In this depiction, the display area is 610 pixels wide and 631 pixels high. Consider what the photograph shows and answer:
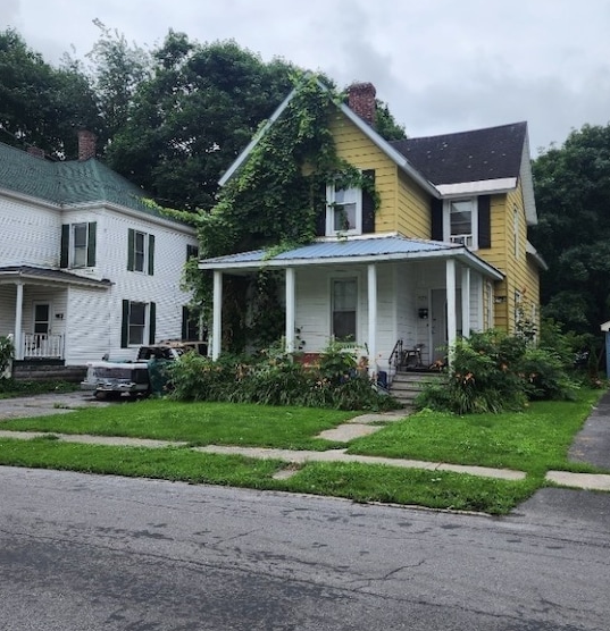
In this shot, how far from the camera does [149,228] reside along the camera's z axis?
93.7 feet

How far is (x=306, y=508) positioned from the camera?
666 centimetres

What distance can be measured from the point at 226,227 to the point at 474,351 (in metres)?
8.67

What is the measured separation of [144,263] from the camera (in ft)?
92.2

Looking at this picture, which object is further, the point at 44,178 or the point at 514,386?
the point at 44,178

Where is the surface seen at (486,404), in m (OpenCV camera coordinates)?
(3.86, 1.89, 13.71)

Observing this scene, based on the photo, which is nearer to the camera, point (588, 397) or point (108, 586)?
point (108, 586)

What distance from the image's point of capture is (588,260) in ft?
103

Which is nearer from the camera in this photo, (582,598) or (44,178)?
(582,598)

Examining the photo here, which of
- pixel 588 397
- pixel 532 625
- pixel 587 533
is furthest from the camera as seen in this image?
pixel 588 397

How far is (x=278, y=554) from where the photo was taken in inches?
200

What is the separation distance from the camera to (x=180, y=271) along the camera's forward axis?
30111 millimetres

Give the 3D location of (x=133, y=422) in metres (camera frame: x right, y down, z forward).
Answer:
(-3.25, 2.03, 12.23)

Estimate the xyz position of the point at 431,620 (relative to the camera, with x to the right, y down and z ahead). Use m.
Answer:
(0.75, 1.81, 3.84)

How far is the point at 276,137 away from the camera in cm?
1914

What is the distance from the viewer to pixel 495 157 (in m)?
21.0

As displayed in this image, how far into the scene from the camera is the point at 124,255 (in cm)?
2697

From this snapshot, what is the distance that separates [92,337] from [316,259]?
12.9 metres

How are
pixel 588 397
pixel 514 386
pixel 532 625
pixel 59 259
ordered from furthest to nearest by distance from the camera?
pixel 59 259
pixel 588 397
pixel 514 386
pixel 532 625

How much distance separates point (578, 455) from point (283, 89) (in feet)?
105

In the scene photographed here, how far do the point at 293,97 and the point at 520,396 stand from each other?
10639 millimetres

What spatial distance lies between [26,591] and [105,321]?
74.4ft

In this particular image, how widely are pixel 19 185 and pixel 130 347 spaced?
775 cm
